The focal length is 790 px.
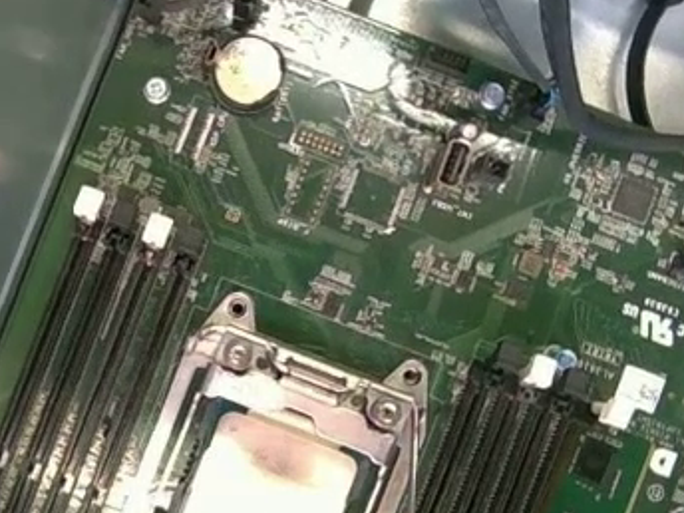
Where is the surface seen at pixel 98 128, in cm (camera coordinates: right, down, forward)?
(-7.3, -3.8, 23.0)

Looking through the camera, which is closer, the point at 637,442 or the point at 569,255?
the point at 637,442

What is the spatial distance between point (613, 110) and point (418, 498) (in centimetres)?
13.7

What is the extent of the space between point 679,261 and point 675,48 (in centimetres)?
7.0

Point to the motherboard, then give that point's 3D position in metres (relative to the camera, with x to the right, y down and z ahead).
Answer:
[390, 215], at (0.014, -0.012, 0.242)

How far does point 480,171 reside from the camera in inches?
9.56

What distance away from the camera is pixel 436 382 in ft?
0.792

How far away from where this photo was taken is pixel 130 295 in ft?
0.741

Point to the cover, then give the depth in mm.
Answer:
(293,382), 230 mm

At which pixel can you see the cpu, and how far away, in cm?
(265, 484), 22.4 cm

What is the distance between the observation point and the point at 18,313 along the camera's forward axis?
22.3 cm

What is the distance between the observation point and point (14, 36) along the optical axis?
0.514 feet

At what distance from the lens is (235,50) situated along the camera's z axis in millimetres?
231

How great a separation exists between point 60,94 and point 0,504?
0.120 m

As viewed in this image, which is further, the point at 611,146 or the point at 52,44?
the point at 611,146

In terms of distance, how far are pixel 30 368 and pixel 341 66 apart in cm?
12.9

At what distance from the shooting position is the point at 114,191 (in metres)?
0.229

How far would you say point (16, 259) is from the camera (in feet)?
0.713

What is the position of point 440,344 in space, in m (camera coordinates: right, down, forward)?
(0.029, 0.027, 0.242)

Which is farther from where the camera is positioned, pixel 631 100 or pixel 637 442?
pixel 631 100
